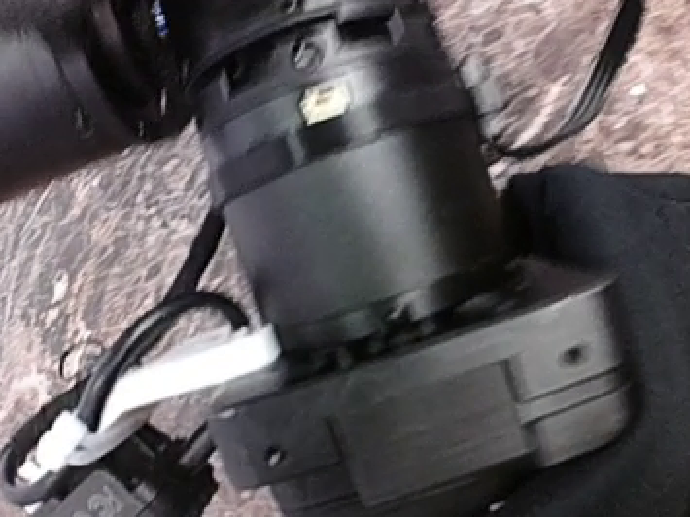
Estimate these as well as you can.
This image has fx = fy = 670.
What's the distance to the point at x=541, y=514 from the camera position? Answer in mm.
~128 mm

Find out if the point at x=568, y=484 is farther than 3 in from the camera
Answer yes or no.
Yes

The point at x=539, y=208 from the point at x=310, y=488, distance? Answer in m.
~0.107 m

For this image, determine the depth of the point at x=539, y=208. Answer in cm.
~17.7 cm

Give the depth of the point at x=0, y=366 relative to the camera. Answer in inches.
~12.1 in

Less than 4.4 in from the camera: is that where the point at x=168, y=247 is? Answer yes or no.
No

